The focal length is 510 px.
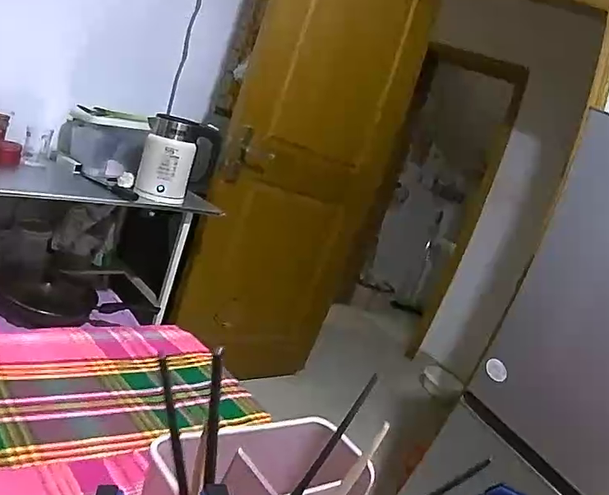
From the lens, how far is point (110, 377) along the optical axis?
1.749 ft

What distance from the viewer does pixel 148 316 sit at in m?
1.52

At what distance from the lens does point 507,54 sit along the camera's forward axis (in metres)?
2.87

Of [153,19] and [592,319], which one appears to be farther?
[153,19]

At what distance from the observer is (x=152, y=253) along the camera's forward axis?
162.3cm

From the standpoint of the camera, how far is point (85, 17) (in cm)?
142.4

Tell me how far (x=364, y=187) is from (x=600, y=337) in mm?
1257

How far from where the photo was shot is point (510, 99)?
10.145 feet

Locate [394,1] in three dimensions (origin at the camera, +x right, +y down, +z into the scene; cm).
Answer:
(39.9, -96.3, 179.2)

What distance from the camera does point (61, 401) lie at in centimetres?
45.1

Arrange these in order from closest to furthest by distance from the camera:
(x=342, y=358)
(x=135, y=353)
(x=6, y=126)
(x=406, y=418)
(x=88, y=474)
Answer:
(x=88, y=474), (x=135, y=353), (x=6, y=126), (x=406, y=418), (x=342, y=358)

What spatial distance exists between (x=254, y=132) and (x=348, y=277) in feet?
7.00

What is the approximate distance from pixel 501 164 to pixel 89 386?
2.92 metres

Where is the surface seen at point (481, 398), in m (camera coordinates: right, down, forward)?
(0.452, 0.339, 1.162)

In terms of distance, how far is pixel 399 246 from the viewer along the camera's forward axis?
3972 millimetres

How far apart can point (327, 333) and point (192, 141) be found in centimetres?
185.9

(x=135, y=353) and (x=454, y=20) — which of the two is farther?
(x=454, y=20)

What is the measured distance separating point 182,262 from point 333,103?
0.79 metres

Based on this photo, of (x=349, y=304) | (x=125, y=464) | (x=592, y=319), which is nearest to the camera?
(x=125, y=464)

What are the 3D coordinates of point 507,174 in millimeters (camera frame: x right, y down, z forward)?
(1246, -489, 2896)

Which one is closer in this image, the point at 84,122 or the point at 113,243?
the point at 84,122

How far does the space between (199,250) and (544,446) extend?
3.830 feet

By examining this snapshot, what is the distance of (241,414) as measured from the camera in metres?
0.56
